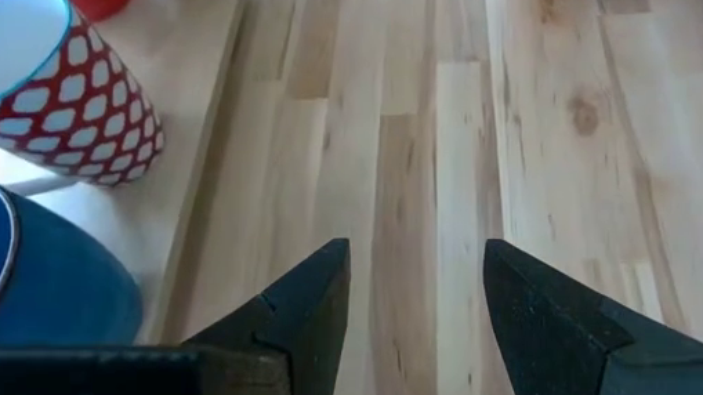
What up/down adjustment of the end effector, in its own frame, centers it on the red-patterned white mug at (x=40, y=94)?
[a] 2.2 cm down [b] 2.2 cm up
[b]
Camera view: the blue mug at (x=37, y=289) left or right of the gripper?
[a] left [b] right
[a]
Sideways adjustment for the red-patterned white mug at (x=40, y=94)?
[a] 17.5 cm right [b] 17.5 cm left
[b]
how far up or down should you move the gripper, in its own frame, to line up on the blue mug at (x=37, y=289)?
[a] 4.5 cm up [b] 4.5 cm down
[b]
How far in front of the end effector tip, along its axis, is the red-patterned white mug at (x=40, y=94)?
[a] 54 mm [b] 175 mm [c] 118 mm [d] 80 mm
[c]
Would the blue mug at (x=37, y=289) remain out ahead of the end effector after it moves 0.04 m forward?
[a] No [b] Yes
[b]
